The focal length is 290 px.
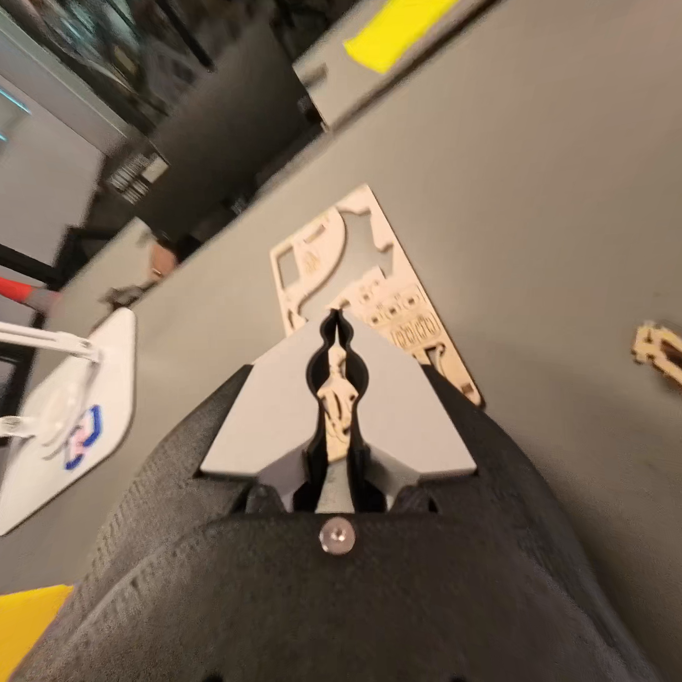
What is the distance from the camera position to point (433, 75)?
0.700 feet

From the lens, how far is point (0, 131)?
2.894 meters

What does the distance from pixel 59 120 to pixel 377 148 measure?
544.1 cm

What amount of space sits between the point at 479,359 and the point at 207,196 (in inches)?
14.49

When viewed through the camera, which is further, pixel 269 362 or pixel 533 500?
pixel 269 362

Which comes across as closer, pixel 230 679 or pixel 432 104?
pixel 230 679

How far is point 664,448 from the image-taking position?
3.71 inches

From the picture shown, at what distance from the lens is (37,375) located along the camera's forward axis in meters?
0.398

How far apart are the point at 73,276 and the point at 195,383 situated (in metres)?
1.749

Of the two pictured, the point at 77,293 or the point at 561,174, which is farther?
the point at 77,293

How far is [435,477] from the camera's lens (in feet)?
0.209

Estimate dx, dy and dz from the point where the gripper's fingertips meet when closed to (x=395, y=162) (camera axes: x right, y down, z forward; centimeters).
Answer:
(3.8, -11.0, 5.0)

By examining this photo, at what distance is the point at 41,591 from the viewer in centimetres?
12.8

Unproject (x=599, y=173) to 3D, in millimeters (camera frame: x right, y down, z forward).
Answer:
(121, -78, 133)

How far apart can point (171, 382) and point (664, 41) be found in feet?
1.201

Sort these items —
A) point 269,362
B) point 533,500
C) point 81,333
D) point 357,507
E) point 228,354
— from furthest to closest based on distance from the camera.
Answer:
point 81,333
point 228,354
point 357,507
point 269,362
point 533,500

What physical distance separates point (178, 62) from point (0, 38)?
3.352m

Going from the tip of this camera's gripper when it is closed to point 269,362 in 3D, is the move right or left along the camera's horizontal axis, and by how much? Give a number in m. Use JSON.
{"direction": "left", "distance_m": 0.025}

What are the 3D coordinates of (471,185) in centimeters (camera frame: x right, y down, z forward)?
(7.5, -8.9, 16.5)

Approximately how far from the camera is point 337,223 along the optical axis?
207 millimetres

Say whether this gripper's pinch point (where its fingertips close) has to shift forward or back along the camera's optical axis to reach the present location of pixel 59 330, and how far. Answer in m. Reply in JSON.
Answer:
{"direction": "forward", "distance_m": 0.269}

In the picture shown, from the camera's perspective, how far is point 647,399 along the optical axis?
0.329 feet

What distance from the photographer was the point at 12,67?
309.2cm

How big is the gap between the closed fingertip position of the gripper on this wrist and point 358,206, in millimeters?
96

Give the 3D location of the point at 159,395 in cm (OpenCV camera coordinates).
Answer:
(-15.4, 4.7, 24.3)

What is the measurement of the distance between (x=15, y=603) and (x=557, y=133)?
33.2cm

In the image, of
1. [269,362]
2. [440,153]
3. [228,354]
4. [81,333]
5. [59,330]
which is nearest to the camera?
[269,362]
